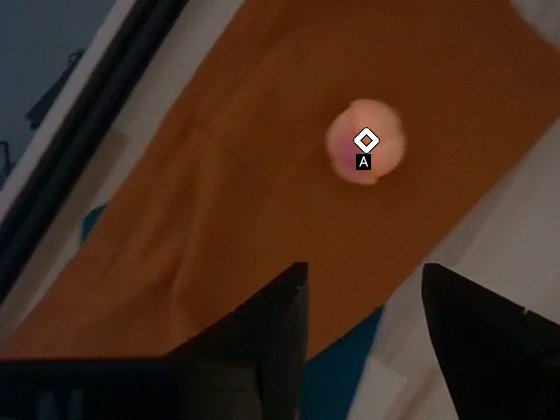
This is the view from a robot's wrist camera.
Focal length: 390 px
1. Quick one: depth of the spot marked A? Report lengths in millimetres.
243 mm.
